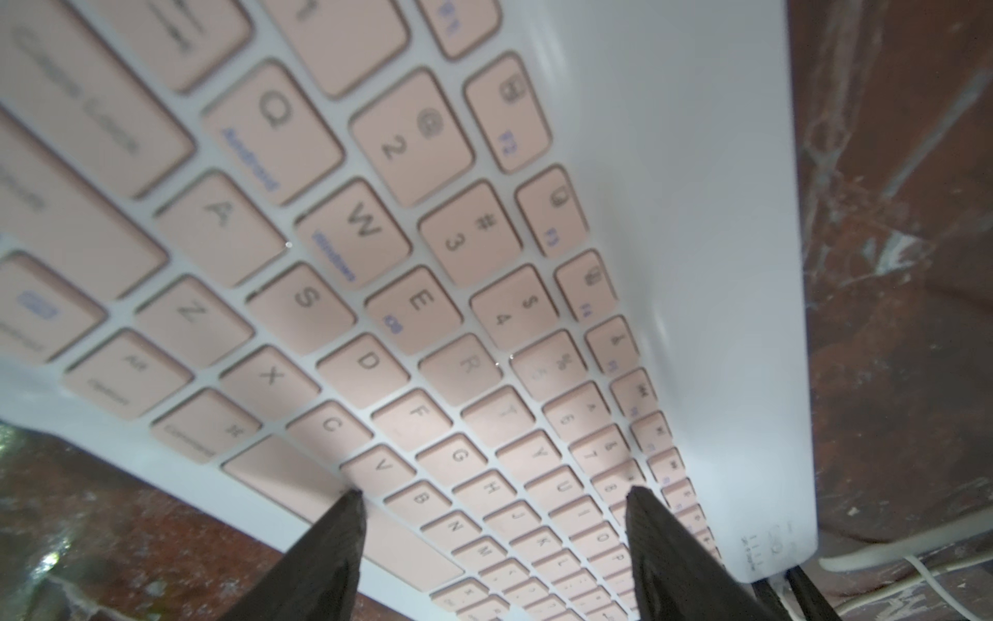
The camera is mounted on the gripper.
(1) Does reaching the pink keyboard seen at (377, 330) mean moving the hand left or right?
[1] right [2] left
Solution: 2
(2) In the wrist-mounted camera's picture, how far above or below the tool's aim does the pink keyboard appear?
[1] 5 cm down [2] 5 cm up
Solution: 2
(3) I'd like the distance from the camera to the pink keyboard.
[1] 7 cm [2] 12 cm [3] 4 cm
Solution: 1
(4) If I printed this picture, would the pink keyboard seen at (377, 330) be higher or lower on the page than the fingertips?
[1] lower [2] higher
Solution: 2
